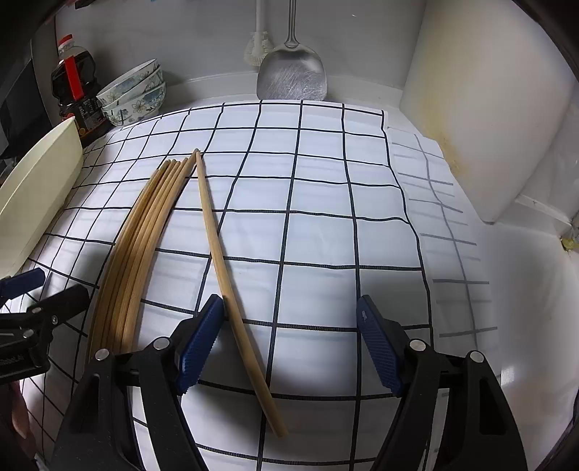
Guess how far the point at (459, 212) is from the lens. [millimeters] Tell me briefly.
From where the picture was taken, the point at (459, 212) is about 171 millimeters away.

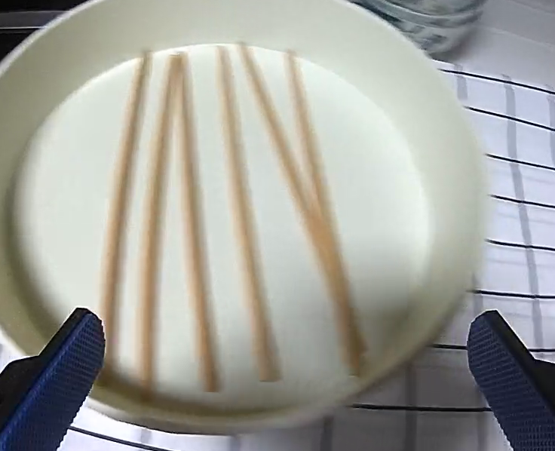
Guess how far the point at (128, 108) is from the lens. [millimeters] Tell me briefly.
From where the picture was taken, the point at (128, 108) is about 293 millimeters away.

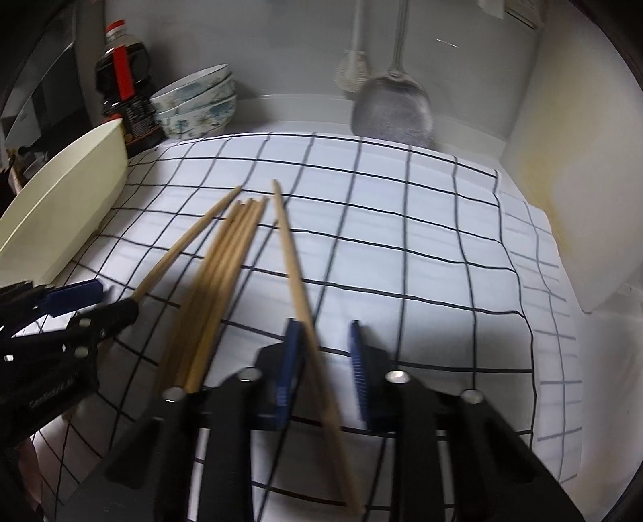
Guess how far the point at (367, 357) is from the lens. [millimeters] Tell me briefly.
From where the picture was taken, the point at (367, 357) is about 92 millimeters away.

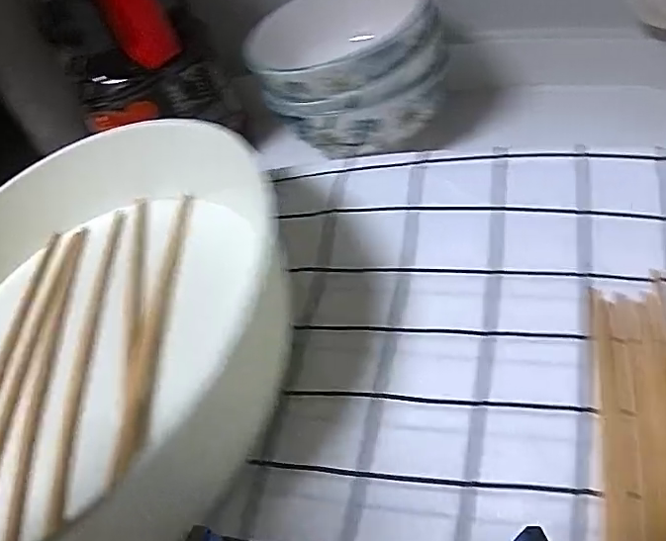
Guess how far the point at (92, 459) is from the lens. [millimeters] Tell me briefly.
From where the picture was taken, the point at (92, 459) is about 268 millimeters away.

